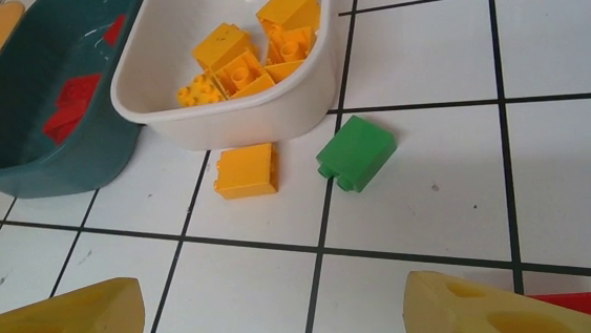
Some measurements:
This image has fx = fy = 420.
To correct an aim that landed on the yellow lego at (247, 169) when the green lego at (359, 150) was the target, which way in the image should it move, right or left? right
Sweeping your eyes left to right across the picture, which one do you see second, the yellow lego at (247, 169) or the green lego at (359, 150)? the green lego
